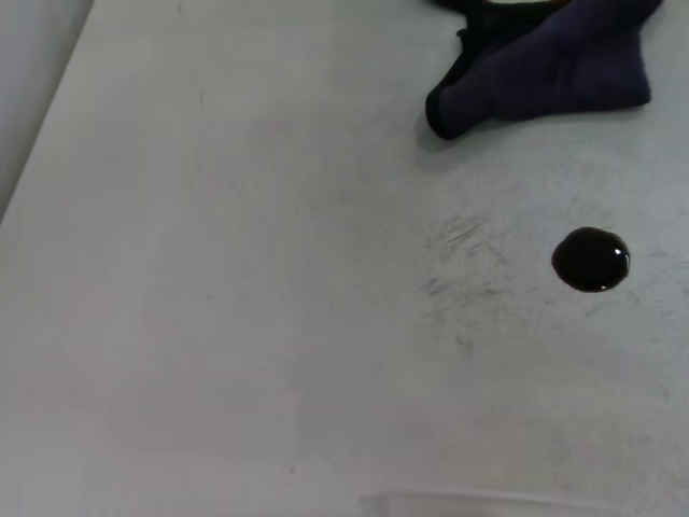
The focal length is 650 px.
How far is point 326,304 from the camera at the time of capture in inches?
12.39

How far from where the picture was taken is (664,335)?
10.84 inches

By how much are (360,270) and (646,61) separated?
0.18 m

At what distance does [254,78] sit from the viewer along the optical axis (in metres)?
0.39

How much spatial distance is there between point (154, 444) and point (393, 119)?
0.20 meters

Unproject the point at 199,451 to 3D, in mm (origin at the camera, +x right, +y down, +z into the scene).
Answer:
(-61, 85, 295)

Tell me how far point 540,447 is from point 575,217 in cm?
10.8

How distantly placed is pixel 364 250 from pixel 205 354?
0.09m

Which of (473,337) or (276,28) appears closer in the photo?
(473,337)

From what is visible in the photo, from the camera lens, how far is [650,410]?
0.26 meters

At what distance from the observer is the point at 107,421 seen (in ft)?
1.02

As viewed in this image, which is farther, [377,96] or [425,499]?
[377,96]

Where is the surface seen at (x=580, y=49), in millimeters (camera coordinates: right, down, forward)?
(119, -104, 325)

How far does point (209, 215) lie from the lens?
0.35 m

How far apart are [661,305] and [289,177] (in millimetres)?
190

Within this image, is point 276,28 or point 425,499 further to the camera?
point 276,28

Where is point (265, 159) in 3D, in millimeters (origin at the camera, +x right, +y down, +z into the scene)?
(-40, -56, 362)

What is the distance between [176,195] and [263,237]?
2.43 inches

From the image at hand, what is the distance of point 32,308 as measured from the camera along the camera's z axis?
1.148 feet

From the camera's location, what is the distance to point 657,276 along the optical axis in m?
0.29

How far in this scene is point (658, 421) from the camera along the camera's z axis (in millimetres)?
261
